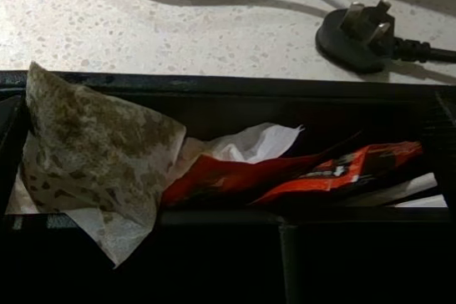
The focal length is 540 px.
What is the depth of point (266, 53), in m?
0.276
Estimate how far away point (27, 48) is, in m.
0.256
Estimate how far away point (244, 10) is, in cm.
28.9
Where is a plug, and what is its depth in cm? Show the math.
Pixel: (353, 38)
Opposite edges: (317, 44), (393, 34)
Size in pixels = sqrt((393 - 317)^2 + (44 - 34)^2) = 77 px
Real size ≈ 3.7 cm
Distance from the camera = focal length * real size / size in pixels = 540 * 3.7 / 77 = 25.9 cm
